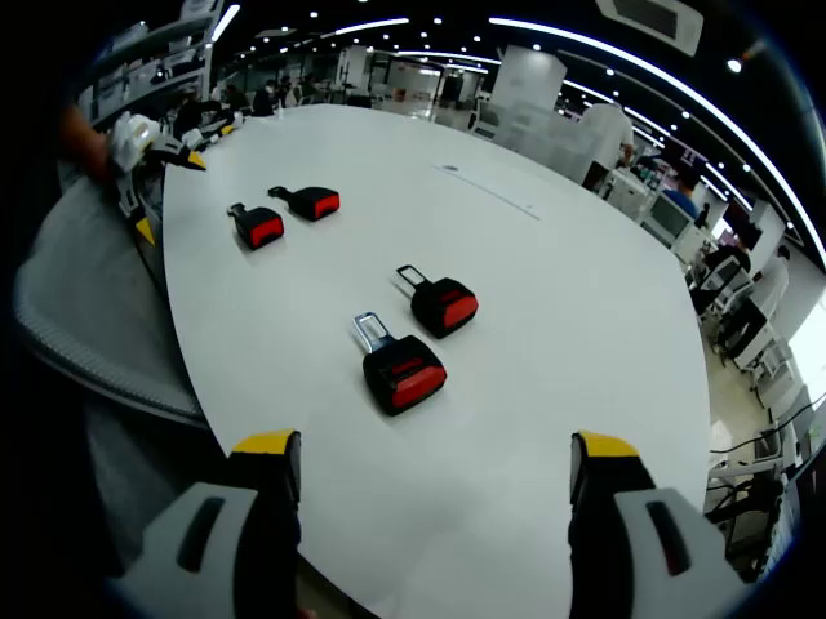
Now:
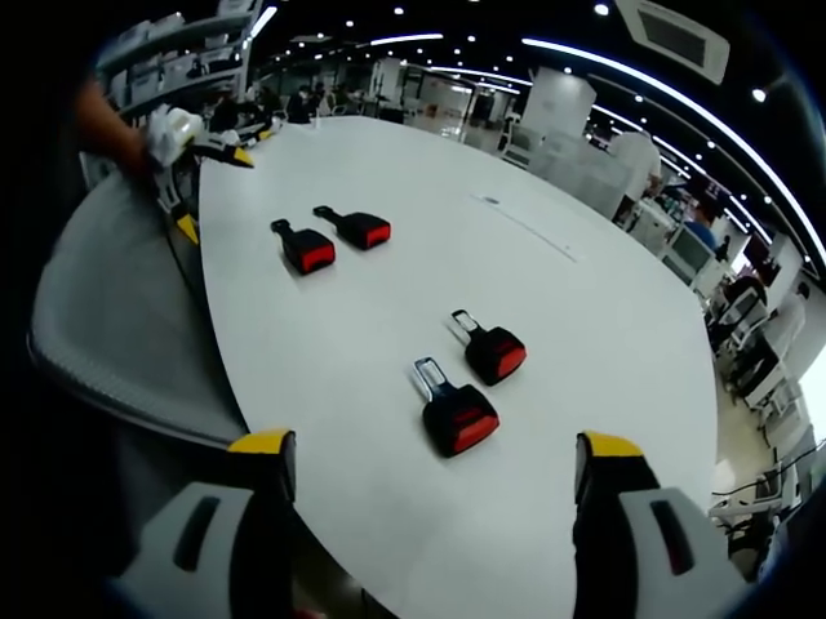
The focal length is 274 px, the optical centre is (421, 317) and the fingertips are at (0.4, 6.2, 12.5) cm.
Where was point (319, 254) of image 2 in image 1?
[267, 228]
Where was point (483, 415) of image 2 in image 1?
[425, 366]
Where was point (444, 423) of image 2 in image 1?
[382, 376]
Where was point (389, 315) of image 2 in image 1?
[336, 280]
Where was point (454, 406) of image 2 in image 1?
[393, 357]
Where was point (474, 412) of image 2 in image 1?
[414, 361]
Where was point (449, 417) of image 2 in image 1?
[387, 368]
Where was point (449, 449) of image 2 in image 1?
[390, 403]
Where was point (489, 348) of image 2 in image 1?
[435, 299]
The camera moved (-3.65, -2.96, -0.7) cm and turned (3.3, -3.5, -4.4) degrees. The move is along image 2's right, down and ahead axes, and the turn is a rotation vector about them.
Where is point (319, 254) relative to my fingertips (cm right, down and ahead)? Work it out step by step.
Match in image 1: (267, 228)
Lens distortion: too large to triangulate
Depth: about 29.9 cm
Right of the camera: about -12.0 cm
Down from the camera: about -7.3 cm
Offset = (right, down, depth) - fingertips = (-12.0, -7.3, 29.9) - (0.4, 6.2, 12.5) = (-12.4, -13.5, 17.4) cm
Would closing now pinch that exact spot? no
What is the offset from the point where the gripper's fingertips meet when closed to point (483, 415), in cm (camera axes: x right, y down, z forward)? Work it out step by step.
Match in image 1: (425, 366)
Lens distortion: too large to triangulate
Depth: about 19.5 cm
Right of the camera: about 4.7 cm
Down from the camera: about 7.5 cm
Offset = (right, down, depth) - fingertips = (4.7, 7.5, 19.5) - (0.4, 6.2, 12.5) = (4.3, 1.3, 7.0) cm
Would closing now pinch that exact spot? no
